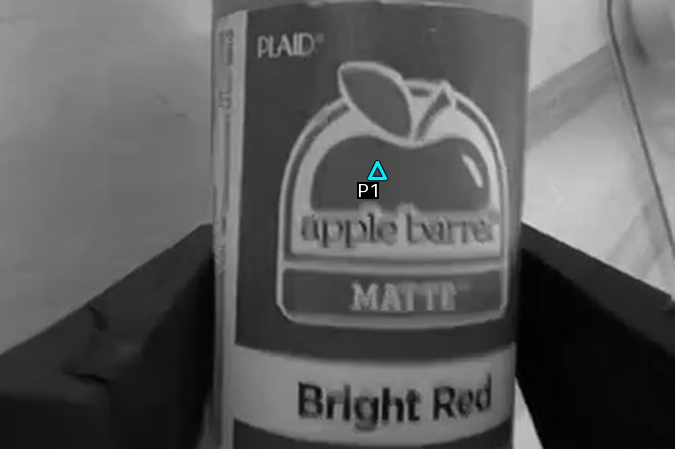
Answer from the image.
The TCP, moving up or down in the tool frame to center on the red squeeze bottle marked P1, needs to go 0.027 m up.
